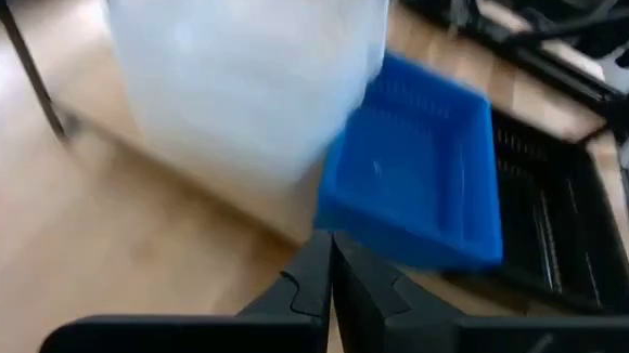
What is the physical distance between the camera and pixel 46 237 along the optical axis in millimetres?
246

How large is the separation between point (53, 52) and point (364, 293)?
1.292 feet

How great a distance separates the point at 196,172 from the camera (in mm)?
272

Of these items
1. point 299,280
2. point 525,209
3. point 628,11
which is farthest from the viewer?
point 628,11

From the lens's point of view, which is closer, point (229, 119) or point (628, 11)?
point (229, 119)

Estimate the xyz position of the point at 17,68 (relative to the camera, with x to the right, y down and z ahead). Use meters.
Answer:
(-0.267, -0.097, 0.307)

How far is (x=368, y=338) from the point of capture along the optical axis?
67mm

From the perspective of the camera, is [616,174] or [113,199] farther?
[616,174]

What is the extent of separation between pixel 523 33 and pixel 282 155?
522mm

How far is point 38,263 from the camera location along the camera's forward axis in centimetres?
23.6

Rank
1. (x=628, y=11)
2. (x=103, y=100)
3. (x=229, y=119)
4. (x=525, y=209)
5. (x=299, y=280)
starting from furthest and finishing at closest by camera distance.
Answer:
(x=628, y=11), (x=525, y=209), (x=103, y=100), (x=229, y=119), (x=299, y=280)

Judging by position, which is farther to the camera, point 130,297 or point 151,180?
point 151,180

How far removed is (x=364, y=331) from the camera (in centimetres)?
7.0

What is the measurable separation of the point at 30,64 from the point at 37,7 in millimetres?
189

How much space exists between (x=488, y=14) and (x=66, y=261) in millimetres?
671

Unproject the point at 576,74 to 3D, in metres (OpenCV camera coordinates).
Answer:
(0.437, -0.171, 0.599)

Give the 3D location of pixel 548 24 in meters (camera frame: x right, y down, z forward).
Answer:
(0.374, -0.244, 0.575)

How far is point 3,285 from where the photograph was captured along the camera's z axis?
22.3 centimetres

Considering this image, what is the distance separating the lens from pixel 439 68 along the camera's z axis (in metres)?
0.519

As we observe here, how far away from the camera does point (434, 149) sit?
0.325 m

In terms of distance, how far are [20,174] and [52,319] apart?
0.385 ft

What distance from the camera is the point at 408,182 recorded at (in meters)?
0.298

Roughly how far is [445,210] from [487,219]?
0.052 meters
